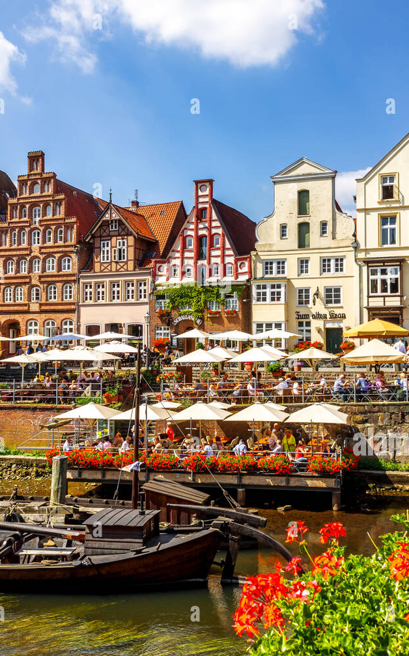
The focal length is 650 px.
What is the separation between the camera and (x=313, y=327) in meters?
39.6

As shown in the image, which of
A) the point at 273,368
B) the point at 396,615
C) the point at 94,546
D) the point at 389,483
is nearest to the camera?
the point at 396,615

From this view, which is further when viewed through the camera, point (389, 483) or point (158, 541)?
point (389, 483)

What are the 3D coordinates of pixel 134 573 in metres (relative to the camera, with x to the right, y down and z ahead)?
(-1.48, 5.19, 13.82)

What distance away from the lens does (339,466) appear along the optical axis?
20.2 metres

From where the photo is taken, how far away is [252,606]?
14.9 ft

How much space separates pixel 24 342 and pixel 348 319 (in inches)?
945

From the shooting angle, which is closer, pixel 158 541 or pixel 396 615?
pixel 396 615

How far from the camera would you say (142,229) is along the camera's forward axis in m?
47.5

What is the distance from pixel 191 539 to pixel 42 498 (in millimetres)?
8259

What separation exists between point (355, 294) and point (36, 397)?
19965 millimetres

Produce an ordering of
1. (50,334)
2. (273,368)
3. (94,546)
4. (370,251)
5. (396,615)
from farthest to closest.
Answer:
(50,334)
(370,251)
(273,368)
(94,546)
(396,615)

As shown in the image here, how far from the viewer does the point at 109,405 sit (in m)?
27.7

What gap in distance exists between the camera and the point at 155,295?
44129mm

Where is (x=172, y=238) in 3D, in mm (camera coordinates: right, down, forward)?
(-2364, -6569, 47123)

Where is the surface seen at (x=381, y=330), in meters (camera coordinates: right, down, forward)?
(6.99, 0.11, 25.66)

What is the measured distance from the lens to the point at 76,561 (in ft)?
45.1

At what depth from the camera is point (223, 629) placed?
12.0 m

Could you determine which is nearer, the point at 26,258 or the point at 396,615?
the point at 396,615

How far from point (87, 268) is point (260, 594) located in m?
43.3

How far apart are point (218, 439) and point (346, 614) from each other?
1916 centimetres

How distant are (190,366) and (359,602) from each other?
2963 centimetres

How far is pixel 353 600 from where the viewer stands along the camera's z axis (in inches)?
175
